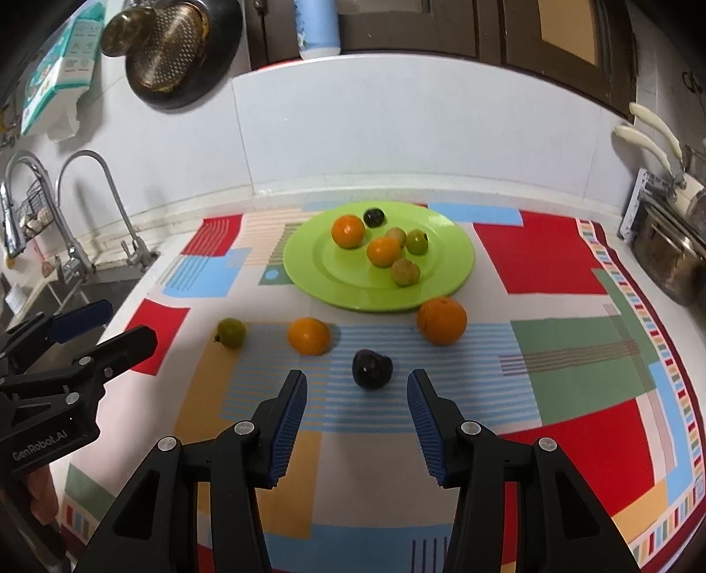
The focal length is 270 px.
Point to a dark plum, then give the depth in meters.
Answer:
(372, 368), 0.185 meters

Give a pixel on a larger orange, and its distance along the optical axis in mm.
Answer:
(441, 320), 204 mm

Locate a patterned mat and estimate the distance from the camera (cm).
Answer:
(551, 264), 29.4 cm

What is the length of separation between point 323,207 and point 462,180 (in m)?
0.218

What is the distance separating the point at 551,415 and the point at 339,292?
0.222 metres

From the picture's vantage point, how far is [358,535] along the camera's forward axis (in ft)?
0.400

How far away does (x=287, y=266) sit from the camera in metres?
0.285

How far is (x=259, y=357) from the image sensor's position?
0.741 ft

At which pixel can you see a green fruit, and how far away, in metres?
(230, 332), 0.222 metres

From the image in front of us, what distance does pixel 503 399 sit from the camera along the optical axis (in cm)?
18.1

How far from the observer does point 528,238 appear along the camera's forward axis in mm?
333

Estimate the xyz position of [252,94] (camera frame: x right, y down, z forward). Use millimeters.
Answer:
(-149, -298, 282)

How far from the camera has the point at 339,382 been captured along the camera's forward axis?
0.673 ft

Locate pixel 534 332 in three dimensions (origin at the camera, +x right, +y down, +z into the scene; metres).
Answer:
(0.172, 0.028, 0.223)

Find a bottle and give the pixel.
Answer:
(318, 31)

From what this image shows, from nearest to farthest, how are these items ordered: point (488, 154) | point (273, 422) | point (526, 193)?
point (273, 422) → point (488, 154) → point (526, 193)

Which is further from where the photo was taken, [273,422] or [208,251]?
[208,251]

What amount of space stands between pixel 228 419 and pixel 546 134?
0.541 meters

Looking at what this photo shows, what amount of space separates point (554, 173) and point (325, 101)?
380 mm

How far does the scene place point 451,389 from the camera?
19.2 centimetres

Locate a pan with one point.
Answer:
(176, 57)

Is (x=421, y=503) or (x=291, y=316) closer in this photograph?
(x=421, y=503)

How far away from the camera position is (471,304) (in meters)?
0.254
